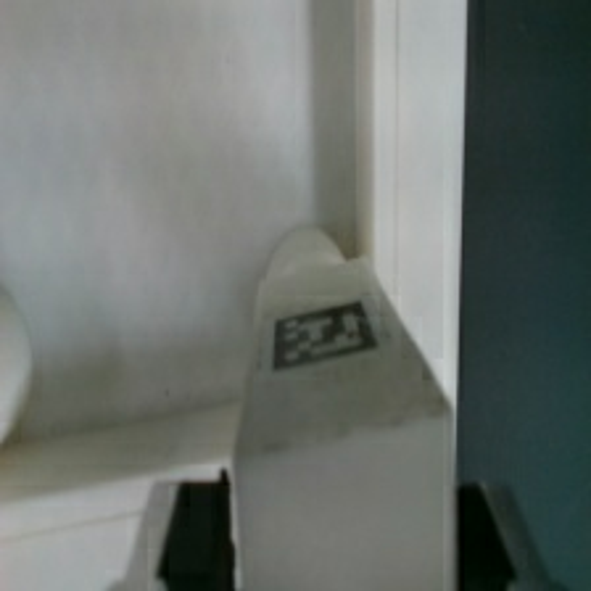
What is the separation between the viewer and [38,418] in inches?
5.91

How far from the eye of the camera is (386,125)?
12.2 cm

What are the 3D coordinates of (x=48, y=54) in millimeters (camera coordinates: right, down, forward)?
(-81, -43, 134)

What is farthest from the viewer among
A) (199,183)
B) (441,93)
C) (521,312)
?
(521,312)

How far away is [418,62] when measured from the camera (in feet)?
0.40

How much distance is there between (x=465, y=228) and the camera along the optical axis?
159 mm

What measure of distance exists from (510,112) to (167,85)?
12.3 cm

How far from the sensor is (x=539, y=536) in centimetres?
18.3

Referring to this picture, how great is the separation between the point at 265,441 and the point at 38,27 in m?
0.12

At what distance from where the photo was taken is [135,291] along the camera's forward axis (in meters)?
0.15

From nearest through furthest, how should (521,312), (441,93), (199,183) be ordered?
(441,93), (199,183), (521,312)

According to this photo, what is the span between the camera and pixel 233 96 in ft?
0.47

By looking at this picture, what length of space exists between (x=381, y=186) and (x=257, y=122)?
0.151ft

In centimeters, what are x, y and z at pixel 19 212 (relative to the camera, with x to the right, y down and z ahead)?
(-9.4, -1.5, 14.0)

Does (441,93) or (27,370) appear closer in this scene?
(441,93)

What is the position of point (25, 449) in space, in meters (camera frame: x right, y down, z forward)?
(-0.096, 0.031, 0.146)

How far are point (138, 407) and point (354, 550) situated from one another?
0.349ft

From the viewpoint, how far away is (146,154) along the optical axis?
0.14 meters

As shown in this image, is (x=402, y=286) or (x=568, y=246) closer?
(x=402, y=286)

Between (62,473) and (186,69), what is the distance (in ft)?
0.28

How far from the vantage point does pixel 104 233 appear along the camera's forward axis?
14.4 centimetres

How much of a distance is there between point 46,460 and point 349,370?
11.6cm

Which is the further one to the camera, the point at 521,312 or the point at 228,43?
the point at 521,312
